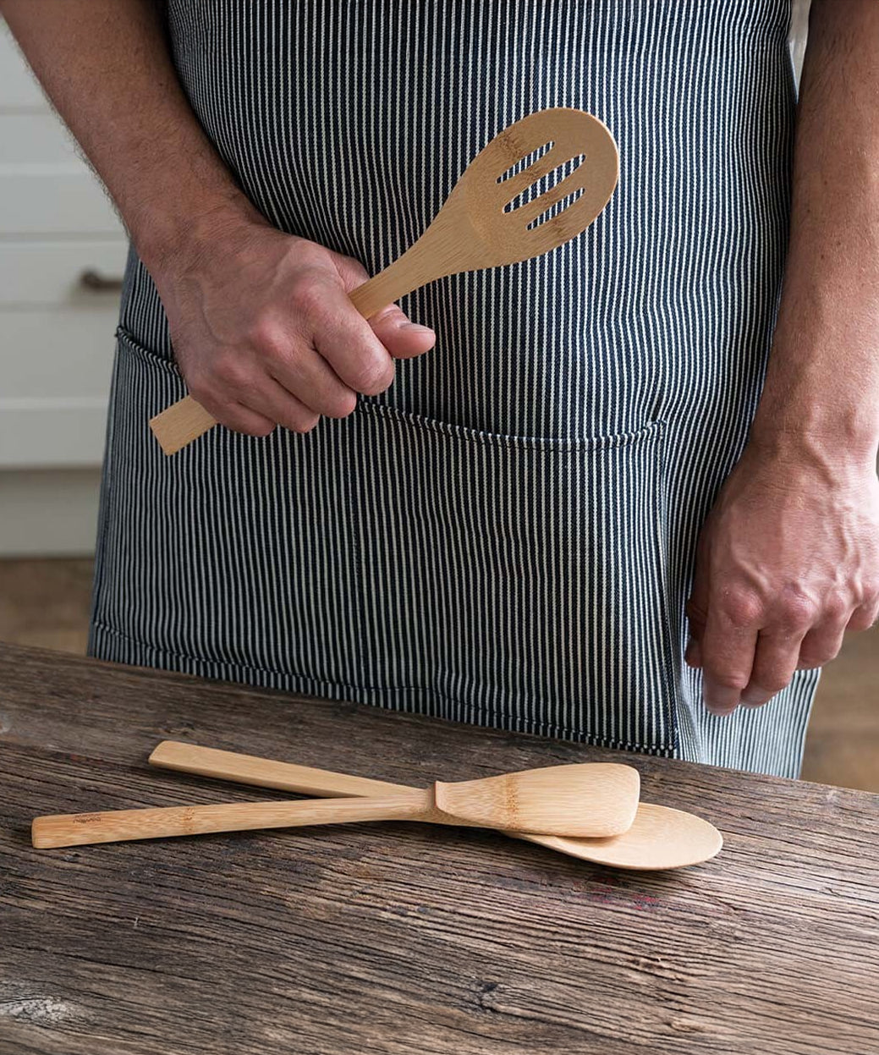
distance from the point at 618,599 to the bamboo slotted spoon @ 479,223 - 29 centimeters
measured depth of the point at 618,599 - 112 centimeters
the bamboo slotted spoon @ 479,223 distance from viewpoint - 95 centimeters
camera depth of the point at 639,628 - 113 centimeters
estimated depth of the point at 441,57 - 106 centimeters
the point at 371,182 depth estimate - 109 centimeters
